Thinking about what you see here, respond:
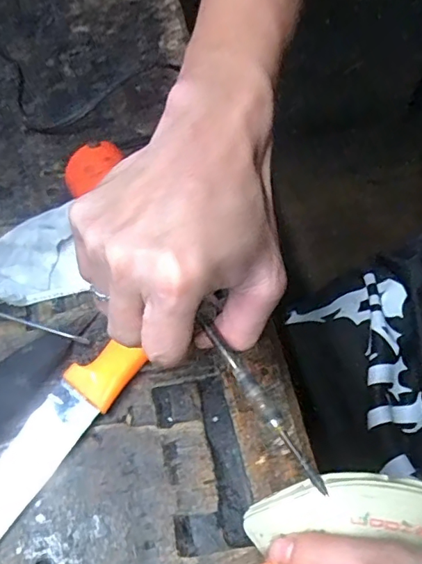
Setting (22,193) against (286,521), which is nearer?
(286,521)

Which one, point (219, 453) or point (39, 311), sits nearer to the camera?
point (219, 453)

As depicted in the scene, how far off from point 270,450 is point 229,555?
0.212 ft

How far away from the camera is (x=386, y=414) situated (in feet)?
1.203

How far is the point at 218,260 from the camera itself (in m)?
0.214

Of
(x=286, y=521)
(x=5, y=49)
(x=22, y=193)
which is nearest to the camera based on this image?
(x=286, y=521)

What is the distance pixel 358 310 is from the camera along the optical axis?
0.426 meters

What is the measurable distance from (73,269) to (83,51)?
0.267 m

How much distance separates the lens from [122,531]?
0.257 meters

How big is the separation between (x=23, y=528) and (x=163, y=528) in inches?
3.11

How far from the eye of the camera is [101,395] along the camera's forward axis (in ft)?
0.968

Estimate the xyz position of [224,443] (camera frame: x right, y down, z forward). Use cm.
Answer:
(0.8, 9.8, 29.4)

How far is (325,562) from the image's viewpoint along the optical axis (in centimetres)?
17.0

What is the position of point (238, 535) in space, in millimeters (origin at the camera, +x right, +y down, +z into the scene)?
(16, 140, 261)

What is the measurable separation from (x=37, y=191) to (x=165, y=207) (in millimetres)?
222

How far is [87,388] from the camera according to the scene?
0.296 meters

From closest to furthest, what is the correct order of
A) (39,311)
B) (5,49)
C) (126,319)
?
(126,319) → (39,311) → (5,49)

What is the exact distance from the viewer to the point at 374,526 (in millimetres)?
182

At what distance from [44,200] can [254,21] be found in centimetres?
21.1

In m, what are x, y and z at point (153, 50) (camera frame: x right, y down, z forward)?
(-0.058, -0.218, 0.522)

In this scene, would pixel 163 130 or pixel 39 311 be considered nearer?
pixel 163 130

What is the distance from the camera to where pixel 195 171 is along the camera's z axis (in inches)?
9.13

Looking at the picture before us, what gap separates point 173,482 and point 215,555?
0.046 meters
